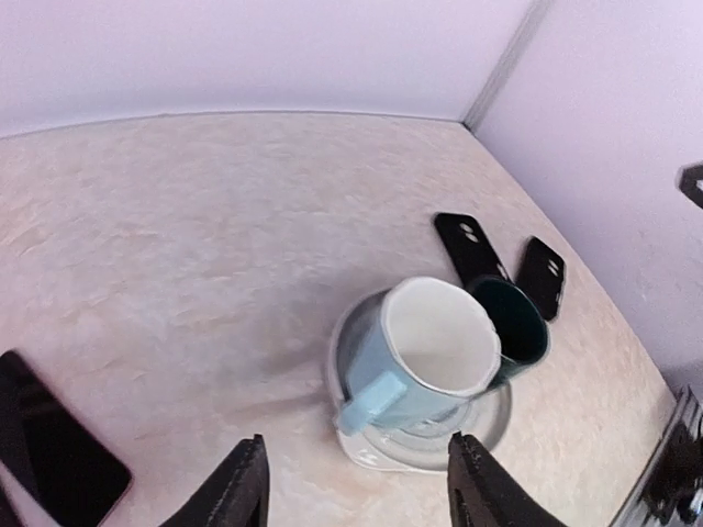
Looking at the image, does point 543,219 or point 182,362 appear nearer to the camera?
point 182,362

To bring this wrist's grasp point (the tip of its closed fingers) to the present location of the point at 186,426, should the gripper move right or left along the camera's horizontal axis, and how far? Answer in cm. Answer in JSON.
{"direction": "left", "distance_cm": 12.5}

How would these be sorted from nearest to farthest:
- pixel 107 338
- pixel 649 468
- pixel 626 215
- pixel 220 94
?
1. pixel 107 338
2. pixel 649 468
3. pixel 220 94
4. pixel 626 215

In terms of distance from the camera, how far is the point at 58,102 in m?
0.384

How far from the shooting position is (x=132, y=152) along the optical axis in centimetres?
40.6

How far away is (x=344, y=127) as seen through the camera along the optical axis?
59.8 cm

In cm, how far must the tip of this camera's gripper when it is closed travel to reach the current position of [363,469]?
21.4

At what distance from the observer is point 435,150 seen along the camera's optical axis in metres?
0.654

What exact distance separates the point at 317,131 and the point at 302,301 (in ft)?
1.026

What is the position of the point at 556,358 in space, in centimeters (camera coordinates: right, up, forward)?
(25.5, -11.8, 43.1)

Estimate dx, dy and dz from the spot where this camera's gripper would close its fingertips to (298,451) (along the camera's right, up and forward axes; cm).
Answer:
(-4.3, -9.2, 17.6)

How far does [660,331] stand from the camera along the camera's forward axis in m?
0.551

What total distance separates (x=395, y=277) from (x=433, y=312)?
0.526 ft

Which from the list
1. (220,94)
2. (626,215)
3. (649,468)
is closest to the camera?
(649,468)

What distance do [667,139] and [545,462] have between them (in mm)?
562

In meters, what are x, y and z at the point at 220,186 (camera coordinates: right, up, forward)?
(-0.151, 0.089, 0.420)

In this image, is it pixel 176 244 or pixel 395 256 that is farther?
pixel 395 256

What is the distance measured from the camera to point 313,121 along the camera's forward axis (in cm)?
57.9

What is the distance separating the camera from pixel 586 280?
57.2 cm

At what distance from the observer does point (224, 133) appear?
485mm

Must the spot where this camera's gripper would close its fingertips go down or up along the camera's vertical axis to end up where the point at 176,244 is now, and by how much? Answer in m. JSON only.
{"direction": "up", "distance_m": 0.070}

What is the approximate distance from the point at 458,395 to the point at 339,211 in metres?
0.300

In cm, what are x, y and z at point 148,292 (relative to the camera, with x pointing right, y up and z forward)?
(-17.9, -2.5, 30.9)

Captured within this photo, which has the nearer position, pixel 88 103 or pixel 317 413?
pixel 317 413

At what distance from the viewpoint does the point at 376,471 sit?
0.279 m

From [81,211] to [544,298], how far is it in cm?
57.2

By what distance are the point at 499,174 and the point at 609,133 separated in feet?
0.771
